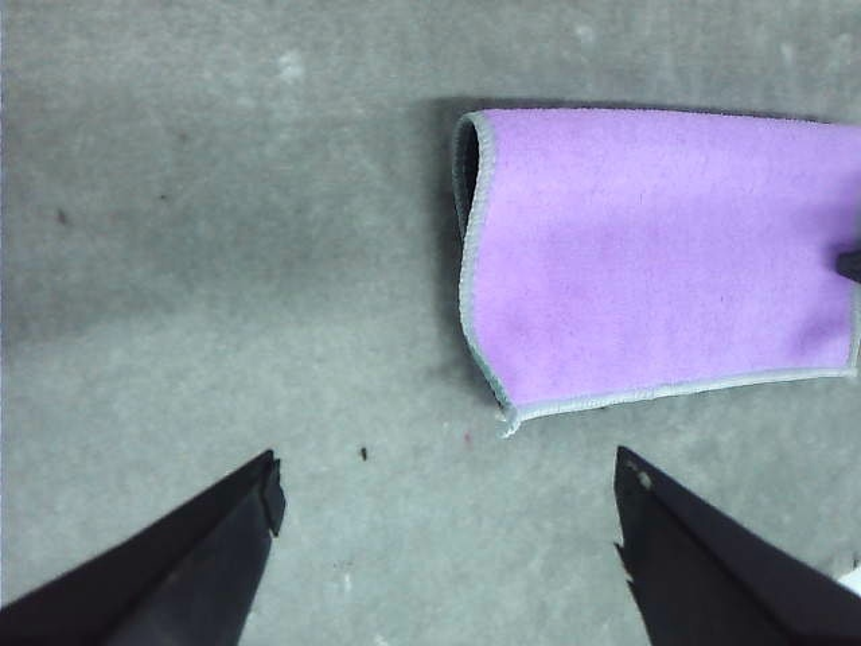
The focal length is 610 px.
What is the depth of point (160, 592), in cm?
7.8
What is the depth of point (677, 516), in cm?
9.7
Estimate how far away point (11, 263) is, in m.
0.179
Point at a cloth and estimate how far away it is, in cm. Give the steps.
Pixel: (647, 256)
Endpoints: (655, 109), (663, 396)
Span in pixels = sqrt((663 - 655)^2 + (396 - 109)^2) = 287 px
Actual span: about 12.6 cm
Distance from the camera = focal length * actual span / span in pixels = 610 * 12.6 / 287 = 26.8 cm
